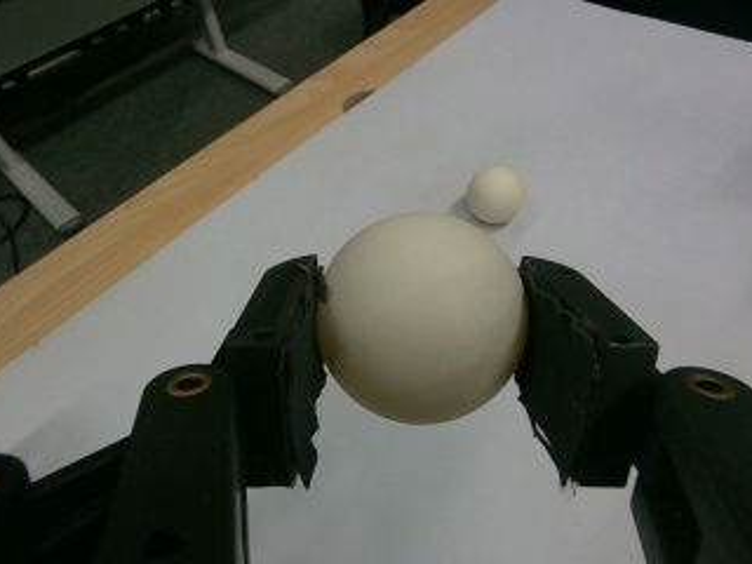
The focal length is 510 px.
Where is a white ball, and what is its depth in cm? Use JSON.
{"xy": [497, 193], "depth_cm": 33.9}
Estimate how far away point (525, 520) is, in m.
0.25
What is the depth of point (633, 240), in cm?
34.5
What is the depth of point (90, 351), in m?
0.33
